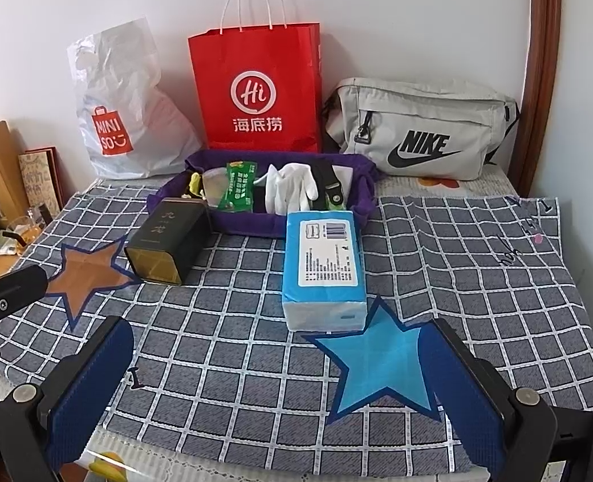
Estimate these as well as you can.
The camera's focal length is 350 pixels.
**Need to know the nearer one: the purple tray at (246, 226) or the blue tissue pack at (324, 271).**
The nearer to the camera, of the purple tray at (246, 226) and the blue tissue pack at (324, 271), is the blue tissue pack.

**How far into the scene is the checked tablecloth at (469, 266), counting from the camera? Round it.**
The camera is separated from the checked tablecloth at (469, 266) by 18 in.

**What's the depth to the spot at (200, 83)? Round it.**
The spot at (200, 83) lies at roughly 24 in from the camera.

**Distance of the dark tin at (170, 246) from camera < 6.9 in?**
no

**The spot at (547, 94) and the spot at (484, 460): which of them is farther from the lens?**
Between the spot at (547, 94) and the spot at (484, 460), the more distant from the lens is the spot at (547, 94).

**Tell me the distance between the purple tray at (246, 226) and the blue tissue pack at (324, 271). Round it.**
The Euclidean distance from the purple tray at (246, 226) to the blue tissue pack at (324, 271) measures 7 in.

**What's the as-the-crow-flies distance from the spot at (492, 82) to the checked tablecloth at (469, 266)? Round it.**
Measured in 3D, the distance from the spot at (492, 82) to the checked tablecloth at (469, 266) is 19 in.

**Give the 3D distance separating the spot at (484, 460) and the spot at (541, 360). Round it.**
The real-world distance between the spot at (484, 460) and the spot at (541, 360) is approximately 14 in.

